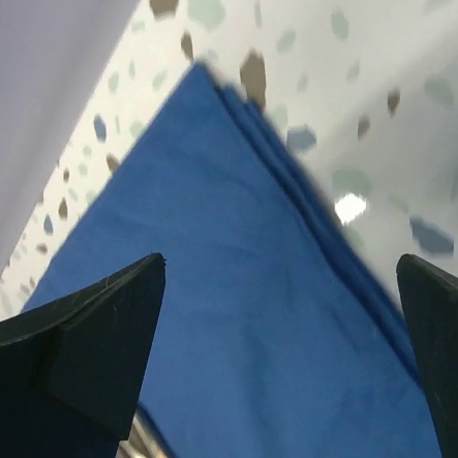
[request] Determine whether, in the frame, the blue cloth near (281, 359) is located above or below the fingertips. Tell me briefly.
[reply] The blue cloth near (281, 359) appears below the fingertips in the frame.
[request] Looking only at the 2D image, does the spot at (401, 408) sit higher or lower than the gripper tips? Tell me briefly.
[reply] In the 2D image, the spot at (401, 408) appears lower than the gripper tips.
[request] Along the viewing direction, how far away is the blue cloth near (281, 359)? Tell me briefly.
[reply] Depth: 23.6 centimetres.
